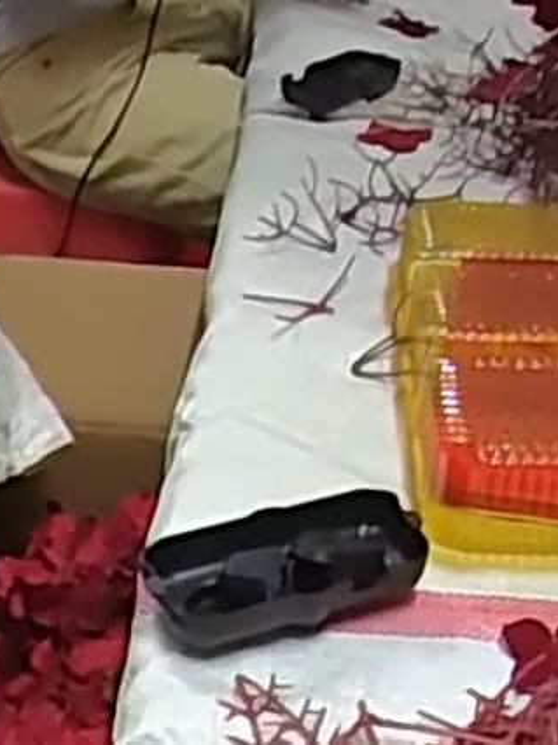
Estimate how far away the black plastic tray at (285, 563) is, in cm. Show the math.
Endpoints: (156, 601), (426, 536)
Actual size ≈ 11.0 cm
Size in the image = √((426 − 156)² + (601 − 536)²) = 278 px
Focal length ≈ 1300 px
Distance = focal length × actual size ÷ size in the image = 1300 × 11.0 ÷ 278 = 51.4 cm
